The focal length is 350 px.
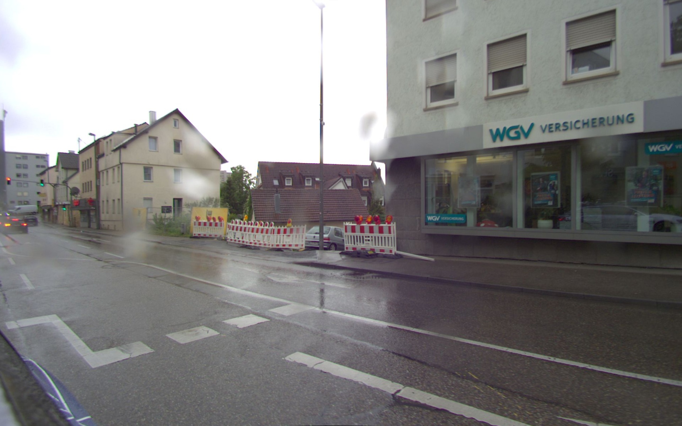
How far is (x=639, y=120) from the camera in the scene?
757 centimetres

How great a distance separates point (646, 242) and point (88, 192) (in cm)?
5210

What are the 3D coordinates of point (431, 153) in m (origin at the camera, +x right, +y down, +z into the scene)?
(2.85, -1.67, 10.54)

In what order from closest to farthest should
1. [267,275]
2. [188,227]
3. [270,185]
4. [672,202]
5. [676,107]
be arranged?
1. [676,107]
2. [672,202]
3. [267,275]
4. [188,227]
5. [270,185]

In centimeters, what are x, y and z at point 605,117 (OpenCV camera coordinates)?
(601, -204, 790)

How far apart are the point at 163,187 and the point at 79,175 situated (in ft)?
90.0

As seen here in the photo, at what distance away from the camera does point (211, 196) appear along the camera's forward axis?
126 ft

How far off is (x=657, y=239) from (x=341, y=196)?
29125 millimetres

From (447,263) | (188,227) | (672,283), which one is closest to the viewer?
(672,283)

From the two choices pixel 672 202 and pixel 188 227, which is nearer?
pixel 672 202

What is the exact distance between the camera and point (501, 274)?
9.79m

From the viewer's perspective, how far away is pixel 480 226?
33.8ft

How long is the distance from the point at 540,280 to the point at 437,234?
3.54 m

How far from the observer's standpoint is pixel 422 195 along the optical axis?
11378 mm

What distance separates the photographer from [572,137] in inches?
328

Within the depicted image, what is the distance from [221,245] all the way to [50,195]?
63808 millimetres

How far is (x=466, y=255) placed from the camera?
10.5 meters

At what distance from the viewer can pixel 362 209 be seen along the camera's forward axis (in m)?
35.1

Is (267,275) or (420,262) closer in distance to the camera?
(420,262)

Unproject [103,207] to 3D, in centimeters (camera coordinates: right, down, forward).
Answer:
(-2501, -43, 3818)

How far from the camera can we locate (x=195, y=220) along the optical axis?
23.9m

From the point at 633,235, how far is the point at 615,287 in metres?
1.94

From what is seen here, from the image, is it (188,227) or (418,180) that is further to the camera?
(188,227)
